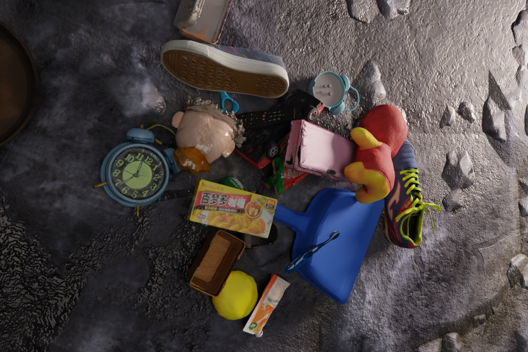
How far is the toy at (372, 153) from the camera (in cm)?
98.1
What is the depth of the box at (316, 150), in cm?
92.8
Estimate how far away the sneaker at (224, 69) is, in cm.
87.8
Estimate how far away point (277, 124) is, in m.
0.90
